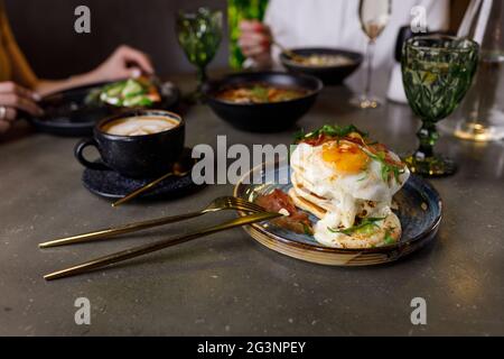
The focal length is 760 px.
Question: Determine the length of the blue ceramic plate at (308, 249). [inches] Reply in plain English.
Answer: End to end, the blue ceramic plate at (308, 249) spans about 7.8 inches.

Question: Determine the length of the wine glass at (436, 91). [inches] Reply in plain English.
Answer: End to end, the wine glass at (436, 91) spans about 7.0 inches.

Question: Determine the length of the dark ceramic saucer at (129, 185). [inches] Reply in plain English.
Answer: End to end, the dark ceramic saucer at (129, 185) spans about 5.5 inches.

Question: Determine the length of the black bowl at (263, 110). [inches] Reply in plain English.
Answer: End to end, the black bowl at (263, 110) spans about 6.1 inches.

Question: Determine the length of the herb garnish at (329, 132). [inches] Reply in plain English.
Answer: End to end, the herb garnish at (329, 132) spans about 3.0 inches.

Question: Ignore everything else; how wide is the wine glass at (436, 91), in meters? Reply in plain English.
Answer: A gripper closing on the wine glass at (436, 91) needs an opening of about 0.077 meters.

